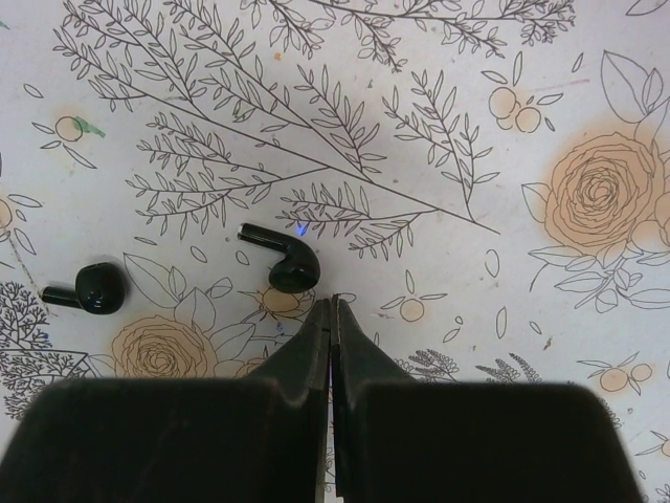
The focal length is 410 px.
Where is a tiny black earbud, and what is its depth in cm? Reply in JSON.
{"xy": [98, 293], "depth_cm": 13.8}
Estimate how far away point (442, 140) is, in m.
0.135
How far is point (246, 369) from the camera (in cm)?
16.0
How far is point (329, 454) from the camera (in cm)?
7.3
